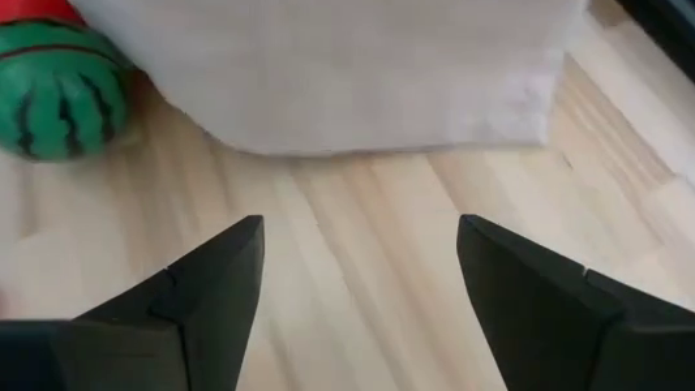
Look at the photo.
How should the gripper move laterally to line up with the striped green melon: to the right or to the left?
[a] right
[b] left
Answer:
b
Would a 10 cm advance of the gripper push its fingertips past the spot where they're even with the striped green melon?
[a] Yes
[b] No
Answer:
a
In the camera frame, which vertical direction should the end effector take to avoid the striped green melon: down or up?
[a] up
[b] down
Answer:
b
